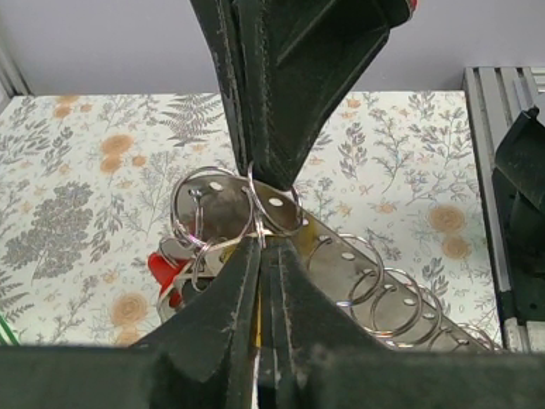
**Work out how far the spot at pixel (102,68) is from the camera's viewpoint.**
About 885 mm.

**Work out how far the spot at pixel (476,103) is from the camera's viewpoint.**
About 736 mm.

**Work out how far the spot at pixel (376,133) is from the camera's viewpoint.**
About 719 mm.

**Work out how far the spot at pixel (41,93) is from the camera's viewpoint.**
About 943 mm.

